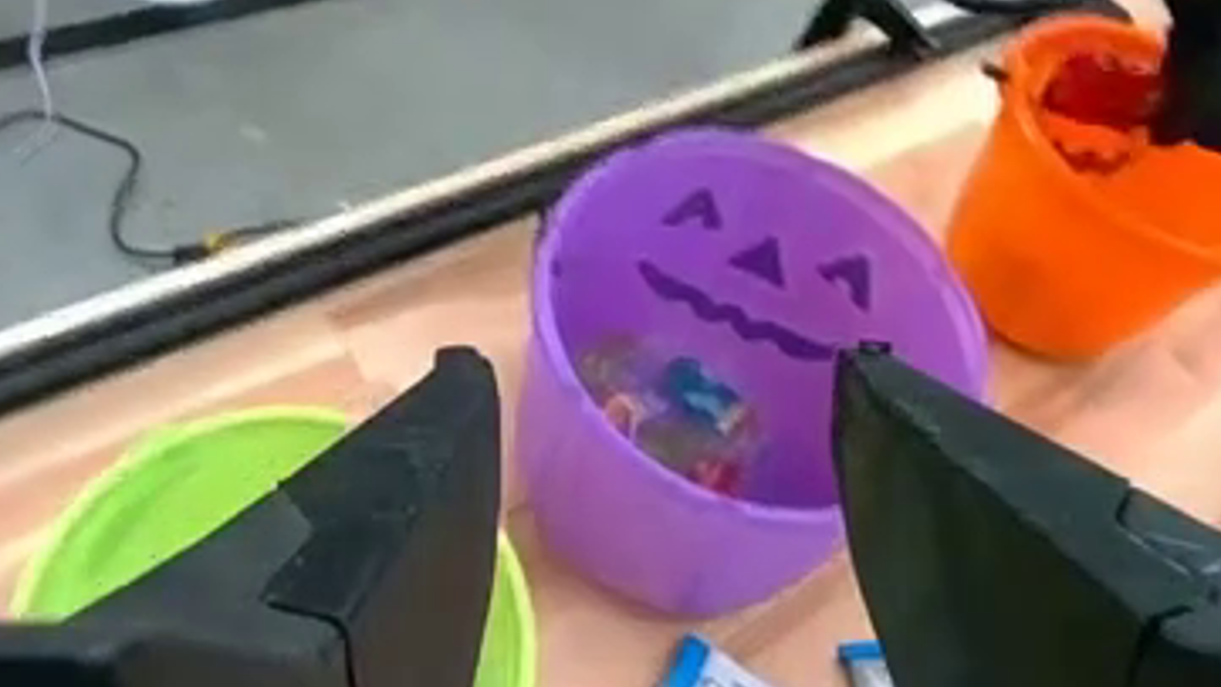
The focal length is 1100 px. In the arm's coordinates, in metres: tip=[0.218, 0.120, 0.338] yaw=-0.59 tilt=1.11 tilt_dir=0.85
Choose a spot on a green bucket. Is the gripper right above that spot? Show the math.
Green bucket: pixel (197, 468)
Spot straight below the gripper: below the image
Offset right in the image ≈ -0.073 m
Offset up in the image ≈ 0.117 m
Image right, in the arm's axes = (cos(yaw), sin(yaw)) = (cos(-0.59), sin(-0.59)) = (0.831, -0.556)
Image up, in the arm's axes = (-sin(yaw), cos(yaw)) = (0.556, 0.831)
Move = offset right * image right + offset up * image up = -0.073 * (0.831, -0.556) + 0.117 * (0.556, 0.831) = (0.004, 0.138) m
New position = tip + move = (0.218, 0.120) + (0.004, 0.138) = (0.222, 0.258) m
Distance to move = sqrt(0.004^2 + 0.138^2) = 0.138 m
Lined up (within 0.02 m)? 0.138 >= 0.02, so no
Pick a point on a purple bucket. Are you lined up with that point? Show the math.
Purple bucket: pixel (732, 255)
Spot straight below the gripper: below the image
Offset right in the image ≈ 0.135 m
Offset up in the image ≈ 0.266 m
Image right, in the arm's axes = (cos(yaw), sin(yaw)) = (cos(-0.59), sin(-0.59)) = (0.831, -0.556)
Image up, in the arm's axes = (-sin(yaw), cos(yaw)) = (0.556, 0.831)
Move = offset right * image right + offset up * image up = 0.135 * (0.831, -0.556) + 0.266 * (0.556, 0.831) = (0.260, 0.146) m
New position = tip + move = (0.218, 0.120) + (0.260, 0.146) = (0.478, 0.266) m
Distance to move = sqrt(0.260^2 + 0.146^2) = 0.298 m
Lined up (within 0.02 m)? 0.298 >= 0.02, so no
